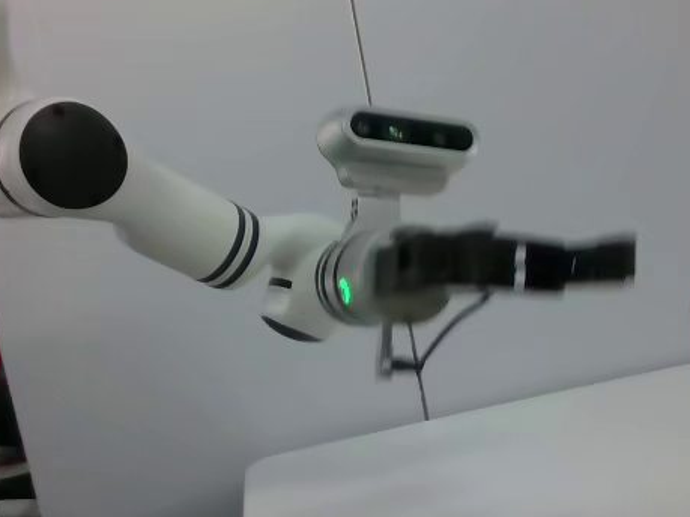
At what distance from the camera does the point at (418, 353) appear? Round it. 37in
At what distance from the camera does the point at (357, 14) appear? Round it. 35in
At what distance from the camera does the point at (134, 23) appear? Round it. 34in
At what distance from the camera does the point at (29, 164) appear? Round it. 19in
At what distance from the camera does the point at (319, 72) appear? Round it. 35in
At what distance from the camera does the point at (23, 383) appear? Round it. 36in
